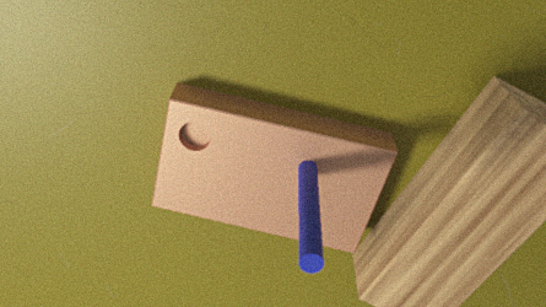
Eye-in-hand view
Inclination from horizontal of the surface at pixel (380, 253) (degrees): 90 deg
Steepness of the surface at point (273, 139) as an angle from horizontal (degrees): 0 deg
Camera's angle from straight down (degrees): 28 deg
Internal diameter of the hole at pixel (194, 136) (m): 0.01 m
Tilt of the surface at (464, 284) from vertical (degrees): 90 deg
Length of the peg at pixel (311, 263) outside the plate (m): 0.05 m
